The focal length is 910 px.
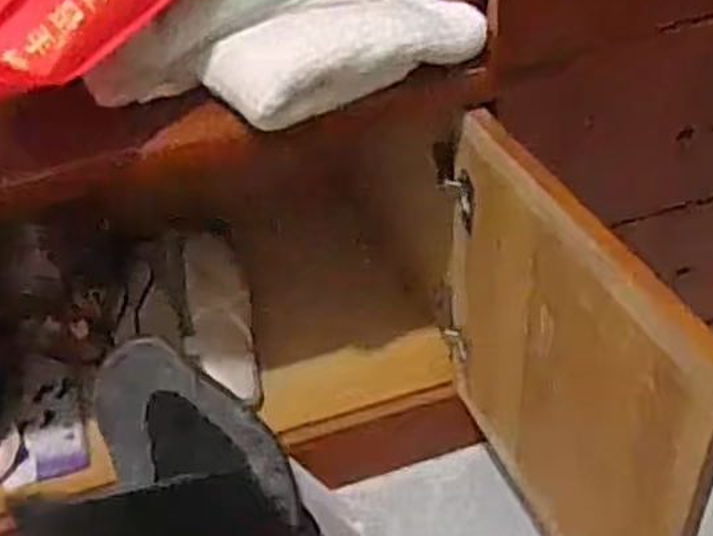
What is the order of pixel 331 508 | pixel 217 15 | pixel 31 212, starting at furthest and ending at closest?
pixel 31 212
pixel 331 508
pixel 217 15

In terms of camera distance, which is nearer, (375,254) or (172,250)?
(172,250)

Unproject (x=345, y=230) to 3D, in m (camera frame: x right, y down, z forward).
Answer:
(-0.014, -0.048, 1.154)

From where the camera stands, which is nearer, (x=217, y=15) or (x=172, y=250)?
(x=217, y=15)

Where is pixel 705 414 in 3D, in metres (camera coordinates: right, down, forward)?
(0.211, 0.088, 0.552)

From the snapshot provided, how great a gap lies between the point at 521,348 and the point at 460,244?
0.12 m

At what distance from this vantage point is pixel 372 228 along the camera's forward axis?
45.27 inches

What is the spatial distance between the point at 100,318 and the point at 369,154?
380 mm

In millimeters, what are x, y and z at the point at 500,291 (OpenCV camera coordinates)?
(127, 21, 804)

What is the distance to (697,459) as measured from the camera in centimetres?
57.6

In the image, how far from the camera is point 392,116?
110.8 cm

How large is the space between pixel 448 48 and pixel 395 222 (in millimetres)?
469

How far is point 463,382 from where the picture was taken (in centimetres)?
96.6

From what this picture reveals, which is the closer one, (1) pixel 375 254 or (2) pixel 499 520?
(2) pixel 499 520

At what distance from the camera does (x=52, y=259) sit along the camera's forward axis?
3.274 ft

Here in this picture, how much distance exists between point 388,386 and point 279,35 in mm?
462

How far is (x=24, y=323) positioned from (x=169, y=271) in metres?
0.17

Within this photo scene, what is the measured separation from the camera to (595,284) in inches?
24.48

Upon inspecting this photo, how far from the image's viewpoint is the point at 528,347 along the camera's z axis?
0.78 m

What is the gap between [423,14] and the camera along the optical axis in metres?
0.69

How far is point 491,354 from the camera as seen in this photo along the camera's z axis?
2.864 feet

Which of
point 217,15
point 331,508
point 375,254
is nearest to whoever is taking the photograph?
point 217,15

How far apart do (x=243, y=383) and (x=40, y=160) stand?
322 mm
